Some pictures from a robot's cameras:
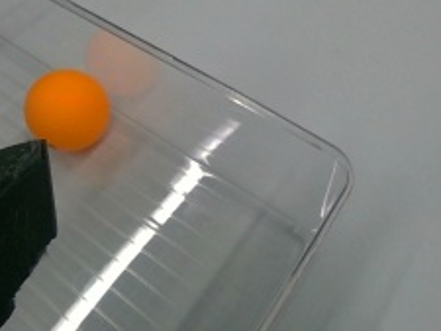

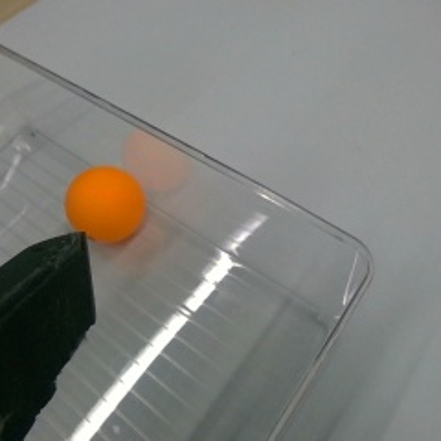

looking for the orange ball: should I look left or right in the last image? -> Left
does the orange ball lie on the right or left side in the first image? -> Left
